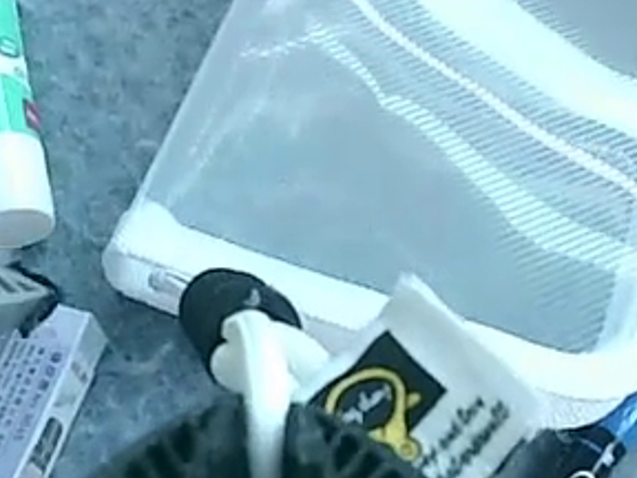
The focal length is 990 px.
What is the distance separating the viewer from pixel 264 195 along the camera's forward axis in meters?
0.254

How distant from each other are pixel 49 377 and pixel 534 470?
0.356ft

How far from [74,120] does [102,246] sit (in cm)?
3.9

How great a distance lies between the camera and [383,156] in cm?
26.0

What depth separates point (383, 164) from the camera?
0.850 feet

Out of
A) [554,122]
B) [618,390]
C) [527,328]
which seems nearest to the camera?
[618,390]

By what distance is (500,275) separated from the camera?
246mm

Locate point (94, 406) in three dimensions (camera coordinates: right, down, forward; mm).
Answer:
(-51, 38, 229)

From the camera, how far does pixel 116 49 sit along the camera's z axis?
0.274 metres

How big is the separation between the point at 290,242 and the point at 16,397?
0.244 ft

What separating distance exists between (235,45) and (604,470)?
146mm

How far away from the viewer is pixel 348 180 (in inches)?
10.11

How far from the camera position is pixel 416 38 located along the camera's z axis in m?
0.277

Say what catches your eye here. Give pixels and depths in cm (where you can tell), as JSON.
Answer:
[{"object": "printed tag", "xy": [427, 406]}, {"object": "blue pen", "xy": [627, 419], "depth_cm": 22.5}]

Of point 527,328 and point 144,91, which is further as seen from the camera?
point 144,91

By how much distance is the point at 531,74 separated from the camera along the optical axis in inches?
10.75

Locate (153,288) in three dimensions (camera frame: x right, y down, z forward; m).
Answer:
(-0.038, 0.012, 0.231)

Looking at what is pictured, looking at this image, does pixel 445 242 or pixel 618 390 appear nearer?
pixel 618 390
